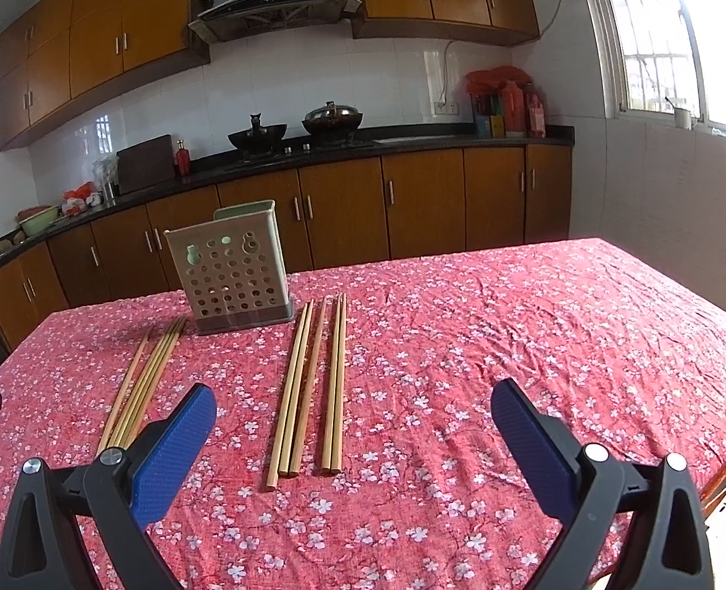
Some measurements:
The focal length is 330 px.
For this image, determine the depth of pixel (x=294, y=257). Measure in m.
1.58 metres

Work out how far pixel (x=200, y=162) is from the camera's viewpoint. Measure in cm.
175 centimetres

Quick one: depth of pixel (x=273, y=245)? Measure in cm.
37 centimetres

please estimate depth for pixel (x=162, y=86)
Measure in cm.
151 centimetres

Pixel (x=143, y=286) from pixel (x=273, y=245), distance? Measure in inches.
60 inches

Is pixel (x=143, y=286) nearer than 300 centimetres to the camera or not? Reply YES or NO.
YES

